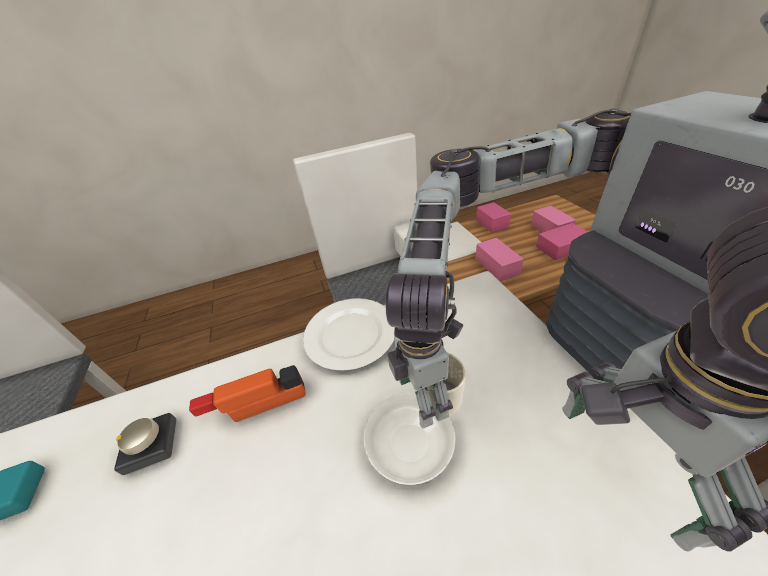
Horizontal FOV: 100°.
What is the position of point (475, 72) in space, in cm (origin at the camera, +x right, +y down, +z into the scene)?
(63.5, -149.4, 224.6)

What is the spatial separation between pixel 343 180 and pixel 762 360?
1.232 meters

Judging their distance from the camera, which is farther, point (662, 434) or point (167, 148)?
point (167, 148)

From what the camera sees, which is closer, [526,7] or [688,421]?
[688,421]

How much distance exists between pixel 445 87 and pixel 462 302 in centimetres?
192.2

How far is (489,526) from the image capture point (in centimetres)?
55.2

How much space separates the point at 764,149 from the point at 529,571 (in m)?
0.704

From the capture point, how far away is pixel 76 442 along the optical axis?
750mm

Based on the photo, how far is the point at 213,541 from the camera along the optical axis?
0.577 meters

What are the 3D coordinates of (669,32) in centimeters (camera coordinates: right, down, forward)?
(206.9, -185.2, 234.7)

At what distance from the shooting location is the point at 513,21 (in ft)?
7.013

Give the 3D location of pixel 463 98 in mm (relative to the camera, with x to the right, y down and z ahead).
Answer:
(570, -1360, 2324)

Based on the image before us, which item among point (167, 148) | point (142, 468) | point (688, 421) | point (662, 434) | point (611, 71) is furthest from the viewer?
point (611, 71)

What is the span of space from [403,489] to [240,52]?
2171mm

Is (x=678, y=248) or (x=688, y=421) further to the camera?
(x=678, y=248)

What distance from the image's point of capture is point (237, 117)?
1922 millimetres

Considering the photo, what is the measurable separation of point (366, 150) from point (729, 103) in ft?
3.144

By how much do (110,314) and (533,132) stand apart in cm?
353.0

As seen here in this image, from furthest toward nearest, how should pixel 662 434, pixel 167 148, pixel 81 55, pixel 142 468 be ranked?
pixel 167 148 → pixel 81 55 → pixel 142 468 → pixel 662 434

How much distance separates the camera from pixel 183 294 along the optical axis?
2.378m

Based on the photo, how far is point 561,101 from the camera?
2614 mm

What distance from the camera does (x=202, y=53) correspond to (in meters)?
1.704

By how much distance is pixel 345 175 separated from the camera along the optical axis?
125.1 cm
